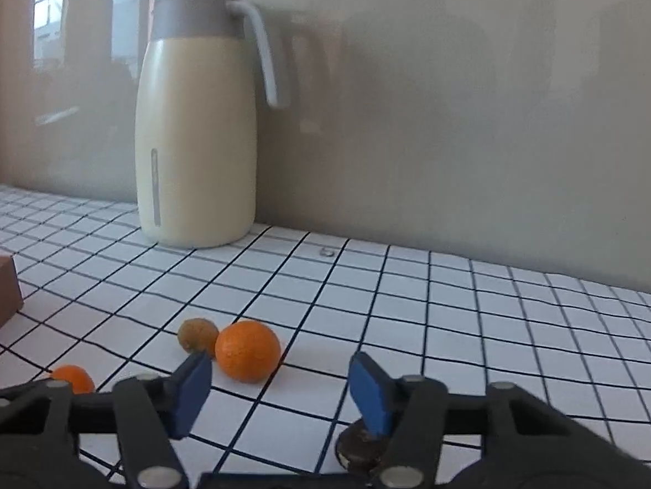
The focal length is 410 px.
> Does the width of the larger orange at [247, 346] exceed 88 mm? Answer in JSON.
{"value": false}
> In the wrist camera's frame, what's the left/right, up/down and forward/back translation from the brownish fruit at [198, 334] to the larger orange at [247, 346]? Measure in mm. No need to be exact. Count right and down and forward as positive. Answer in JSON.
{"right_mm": 34, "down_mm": 3, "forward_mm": -22}
